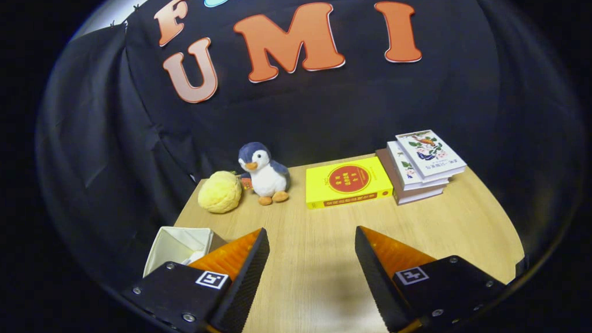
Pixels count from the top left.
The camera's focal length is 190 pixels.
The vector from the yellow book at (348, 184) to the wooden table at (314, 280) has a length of 0.326 m.
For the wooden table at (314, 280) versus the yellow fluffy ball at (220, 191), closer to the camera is the wooden table.
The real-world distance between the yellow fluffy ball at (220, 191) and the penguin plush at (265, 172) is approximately 0.170 m.
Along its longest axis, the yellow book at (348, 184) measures 0.258 m.
